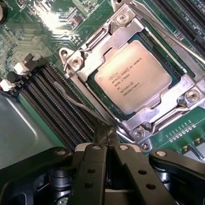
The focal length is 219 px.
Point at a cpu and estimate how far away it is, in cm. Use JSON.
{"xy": [133, 84], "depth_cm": 15.2}
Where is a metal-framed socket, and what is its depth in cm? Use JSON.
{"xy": [77, 57], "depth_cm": 16.3}
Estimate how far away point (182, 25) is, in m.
0.140
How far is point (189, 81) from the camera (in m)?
0.141
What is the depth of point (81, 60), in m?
0.163
